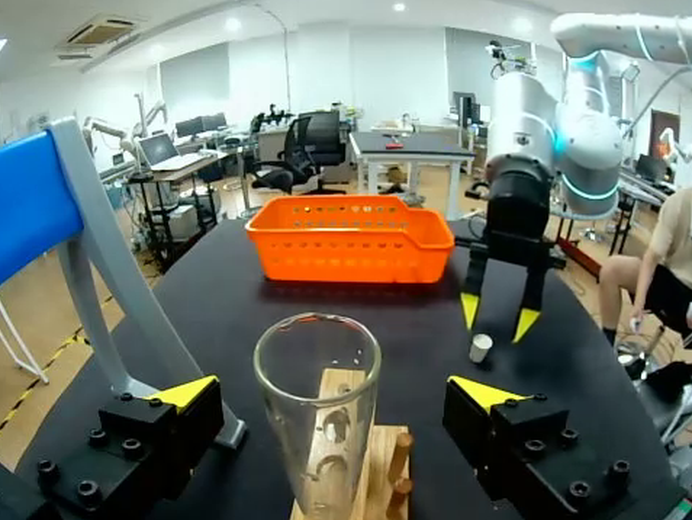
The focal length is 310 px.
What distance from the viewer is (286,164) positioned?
2144 millimetres

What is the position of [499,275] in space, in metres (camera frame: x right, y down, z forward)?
(0.253, 0.024, 0.462)

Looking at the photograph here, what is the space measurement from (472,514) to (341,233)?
0.345 m

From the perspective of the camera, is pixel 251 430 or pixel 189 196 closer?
pixel 251 430

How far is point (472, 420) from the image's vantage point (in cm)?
7.9

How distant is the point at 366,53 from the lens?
4165 millimetres

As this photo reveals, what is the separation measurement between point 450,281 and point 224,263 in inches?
14.84

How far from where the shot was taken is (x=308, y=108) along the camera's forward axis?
4.567 metres

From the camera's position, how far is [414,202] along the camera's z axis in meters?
2.204

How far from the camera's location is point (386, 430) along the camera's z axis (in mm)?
227

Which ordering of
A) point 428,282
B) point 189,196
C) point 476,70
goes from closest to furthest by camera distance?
point 428,282, point 189,196, point 476,70

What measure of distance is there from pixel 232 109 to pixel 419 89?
3.253 metres

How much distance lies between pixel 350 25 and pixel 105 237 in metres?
5.381

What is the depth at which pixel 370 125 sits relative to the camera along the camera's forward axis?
4723mm

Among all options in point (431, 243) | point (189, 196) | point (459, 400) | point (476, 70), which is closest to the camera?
point (459, 400)

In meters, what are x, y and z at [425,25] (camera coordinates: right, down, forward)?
(1.352, -3.826, 3.831)

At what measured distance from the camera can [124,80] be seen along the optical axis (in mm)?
3798

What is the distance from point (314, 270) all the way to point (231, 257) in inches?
7.23

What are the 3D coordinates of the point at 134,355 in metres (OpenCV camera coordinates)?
(-0.266, 0.119, 0.308)

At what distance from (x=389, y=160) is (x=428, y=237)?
1.196m

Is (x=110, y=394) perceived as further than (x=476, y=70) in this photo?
No

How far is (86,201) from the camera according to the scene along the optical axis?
13.6cm
